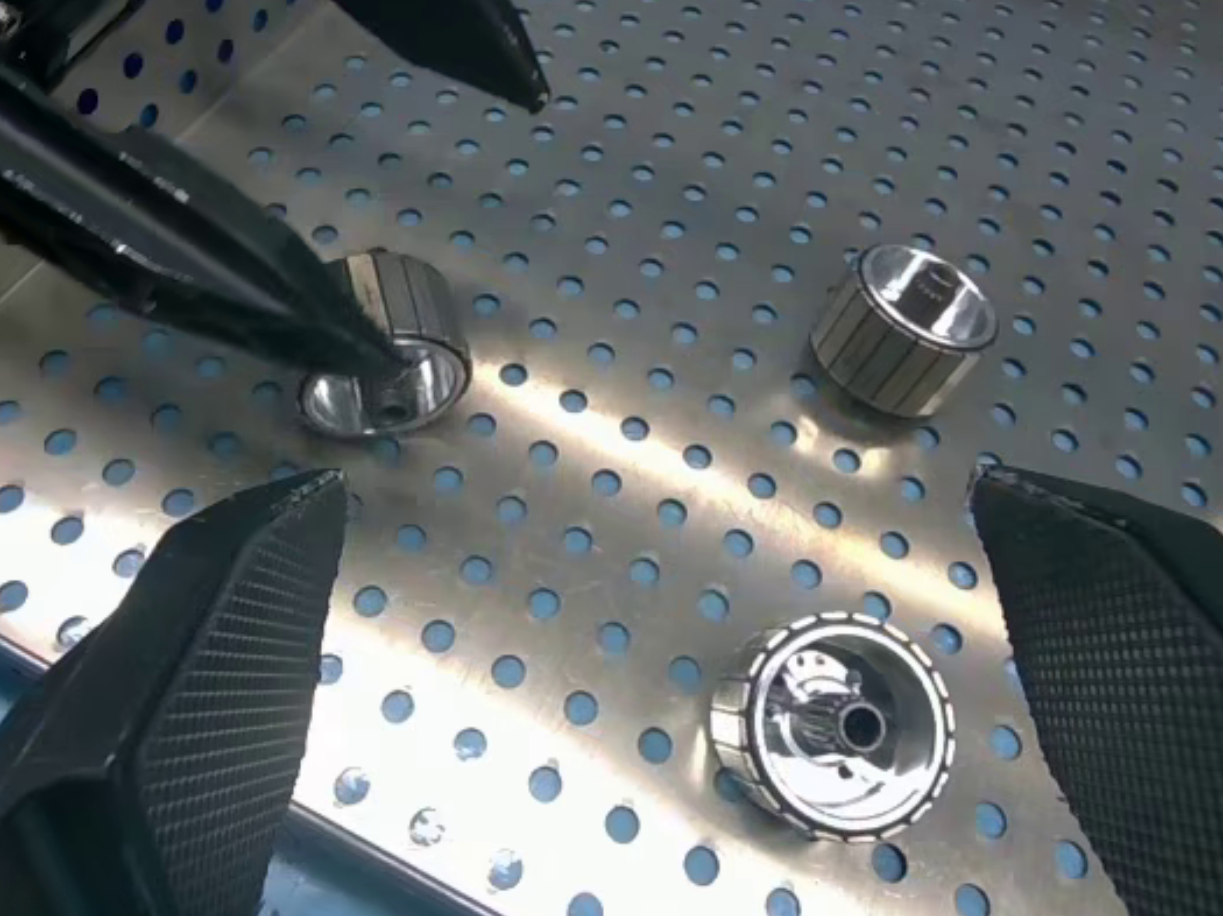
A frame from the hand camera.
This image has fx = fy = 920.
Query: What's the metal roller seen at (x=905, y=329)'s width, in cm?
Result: 3.4 centimetres
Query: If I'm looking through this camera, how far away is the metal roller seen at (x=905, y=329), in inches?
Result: 7.9 inches
